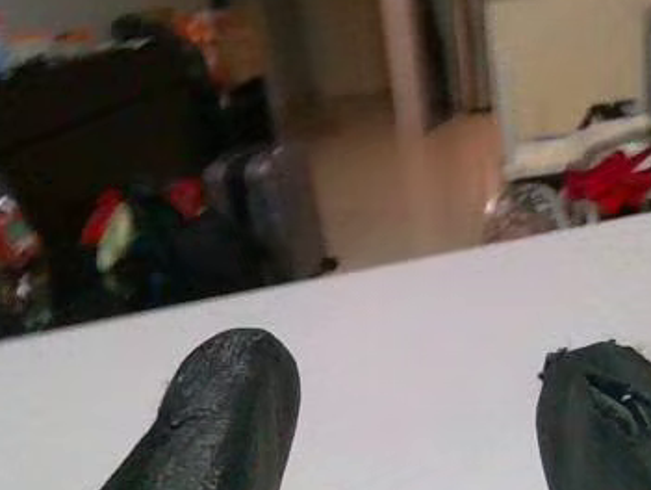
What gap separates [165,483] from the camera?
65 millimetres

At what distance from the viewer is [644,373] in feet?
0.241

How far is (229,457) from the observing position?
6.8cm

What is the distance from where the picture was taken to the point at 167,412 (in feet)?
0.251

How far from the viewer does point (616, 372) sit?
0.076 m

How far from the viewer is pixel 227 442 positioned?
0.228 ft

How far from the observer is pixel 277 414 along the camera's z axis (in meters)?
0.083

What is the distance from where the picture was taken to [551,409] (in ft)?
0.293

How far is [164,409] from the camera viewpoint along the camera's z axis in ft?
0.257
